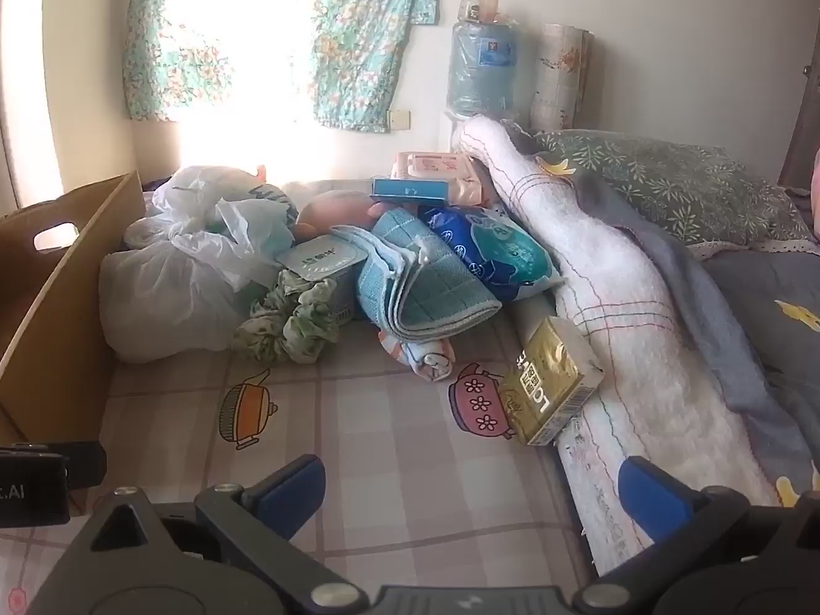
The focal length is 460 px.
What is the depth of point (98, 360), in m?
0.295
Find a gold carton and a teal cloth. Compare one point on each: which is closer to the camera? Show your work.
Gold carton: pixel (557, 370), depth ≈ 28.8 cm
Teal cloth: pixel (362, 18), depth ≈ 146.7 cm
Comparison: 28.8 < 146.7
Closer to the camera: gold carton
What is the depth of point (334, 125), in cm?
175.0
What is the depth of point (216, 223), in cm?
34.5
